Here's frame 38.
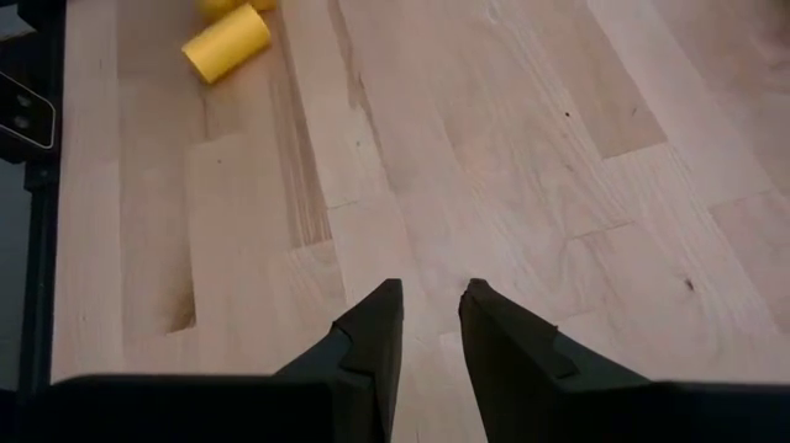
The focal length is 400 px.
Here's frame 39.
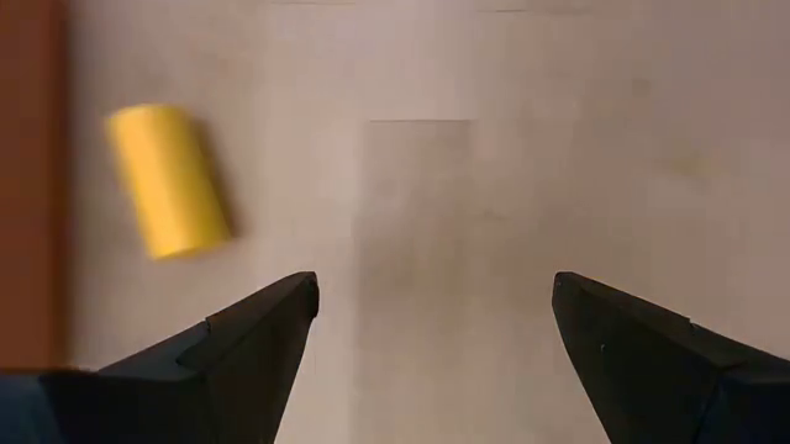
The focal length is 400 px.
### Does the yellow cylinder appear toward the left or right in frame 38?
left

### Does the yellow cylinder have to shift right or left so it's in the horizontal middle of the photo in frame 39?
right

